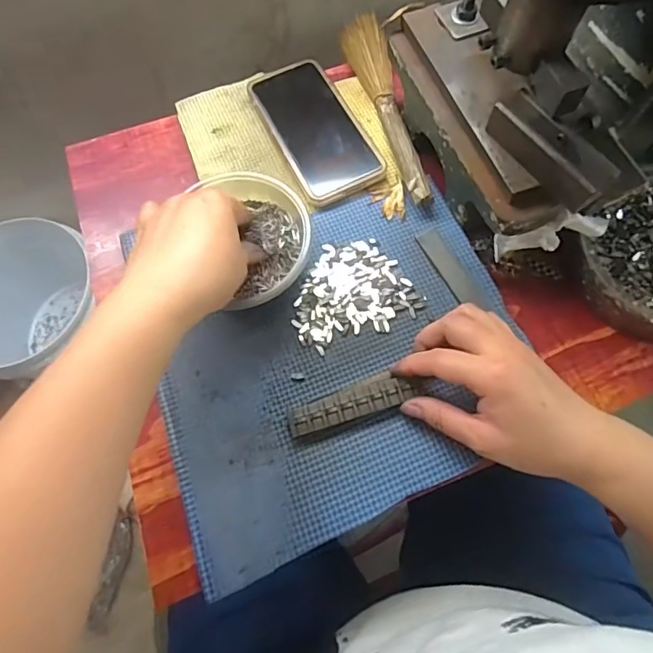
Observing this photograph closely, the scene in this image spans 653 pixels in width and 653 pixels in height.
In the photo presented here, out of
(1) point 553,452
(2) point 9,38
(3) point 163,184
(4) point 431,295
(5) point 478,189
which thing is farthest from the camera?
(2) point 9,38

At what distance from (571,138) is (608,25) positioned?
122 mm

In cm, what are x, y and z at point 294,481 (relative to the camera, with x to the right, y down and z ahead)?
(-2.2, 10.4, 36.8)

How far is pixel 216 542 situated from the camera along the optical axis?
14.22 inches

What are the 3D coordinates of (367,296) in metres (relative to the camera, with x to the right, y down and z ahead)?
(0.033, -0.026, 0.401)

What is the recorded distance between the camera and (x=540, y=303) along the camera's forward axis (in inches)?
16.29

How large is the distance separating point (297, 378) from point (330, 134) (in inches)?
8.81

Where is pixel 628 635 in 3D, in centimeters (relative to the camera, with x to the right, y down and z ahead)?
(13.8, 13.8, 25.2)

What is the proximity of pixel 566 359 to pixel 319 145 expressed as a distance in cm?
27.2

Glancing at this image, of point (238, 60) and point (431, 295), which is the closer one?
point (431, 295)

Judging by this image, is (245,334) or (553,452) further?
(245,334)

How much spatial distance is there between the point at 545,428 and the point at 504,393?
30 mm

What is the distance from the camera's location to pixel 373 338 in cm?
39.7

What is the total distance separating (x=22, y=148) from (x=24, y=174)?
2.52 inches

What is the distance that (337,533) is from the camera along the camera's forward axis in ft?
1.189

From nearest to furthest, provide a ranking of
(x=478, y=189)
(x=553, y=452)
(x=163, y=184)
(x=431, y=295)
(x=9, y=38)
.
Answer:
(x=553, y=452)
(x=478, y=189)
(x=431, y=295)
(x=163, y=184)
(x=9, y=38)

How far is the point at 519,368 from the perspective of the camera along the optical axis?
0.328 meters

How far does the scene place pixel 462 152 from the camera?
37.1cm

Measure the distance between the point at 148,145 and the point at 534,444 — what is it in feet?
1.367

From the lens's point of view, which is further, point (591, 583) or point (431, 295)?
point (591, 583)

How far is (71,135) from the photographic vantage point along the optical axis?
2.292 feet

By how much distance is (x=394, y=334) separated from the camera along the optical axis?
397 millimetres

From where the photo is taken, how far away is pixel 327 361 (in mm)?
392
